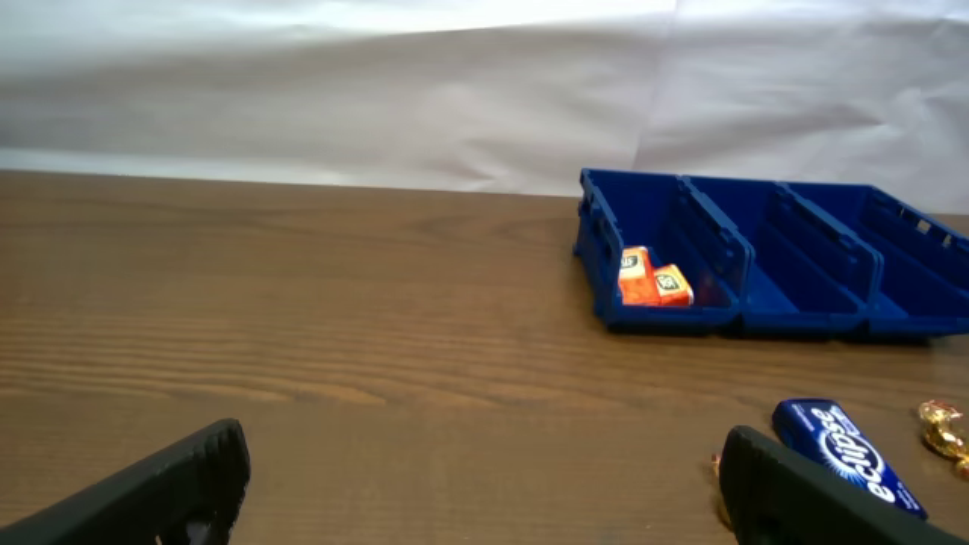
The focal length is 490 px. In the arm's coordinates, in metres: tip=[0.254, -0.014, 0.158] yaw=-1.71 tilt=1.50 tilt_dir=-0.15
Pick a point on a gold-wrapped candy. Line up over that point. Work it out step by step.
Gold-wrapped candy: at (944, 433)
Going straight down, the gripper lands: below the image
Error right in the image: about 0.298 m
Error up in the image: about 0.165 m
Image right, in the arm's axes = (cos(yaw), sin(yaw)) = (cos(-1.71), sin(-1.71)) = (-0.139, -0.990)
Image up, in the arm's axes = (-sin(yaw), cos(yaw)) = (0.990, -0.139)
Move = error right * image right + error up * image up = 0.298 * (-0.139, -0.990) + 0.165 * (0.990, -0.139) = (0.122, -0.318) m
Target = tip + move = (0.254, -0.014) + (0.122, -0.318) = (0.376, -0.332) m
Distance to move = sqrt(0.122^2 + (-0.318)^2) = 0.341 m
Lined up before moving (within 0.02 m)? 0.341 >= 0.02, so no
